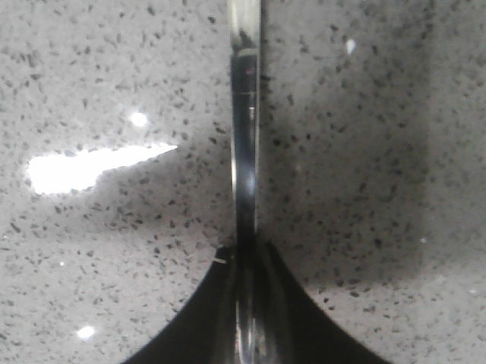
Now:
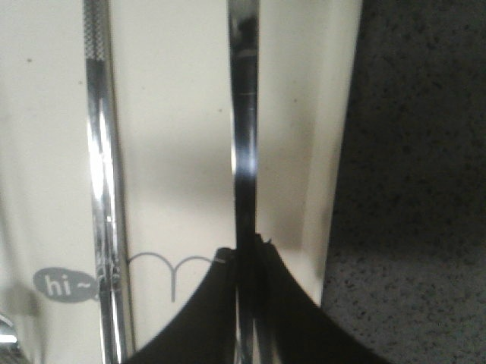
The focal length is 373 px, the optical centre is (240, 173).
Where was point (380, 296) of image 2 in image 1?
out of view
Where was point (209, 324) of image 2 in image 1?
on the gripper
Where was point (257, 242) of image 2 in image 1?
on the gripper
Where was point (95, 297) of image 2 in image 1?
out of view
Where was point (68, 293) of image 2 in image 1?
out of view
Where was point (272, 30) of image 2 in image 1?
out of view
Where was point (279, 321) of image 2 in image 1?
on the gripper
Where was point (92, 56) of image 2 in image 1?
out of view
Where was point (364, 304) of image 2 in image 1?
out of view
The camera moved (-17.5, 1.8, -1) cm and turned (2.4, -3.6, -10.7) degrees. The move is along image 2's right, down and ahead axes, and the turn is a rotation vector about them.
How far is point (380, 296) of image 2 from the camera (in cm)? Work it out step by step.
In image 1: out of view, so can't triangulate
Estimated depth ≈ 15.7 cm
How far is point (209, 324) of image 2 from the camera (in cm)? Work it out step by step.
In image 1: it moves with the camera, so can't triangulate
Estimated depth ≈ 7.3 cm
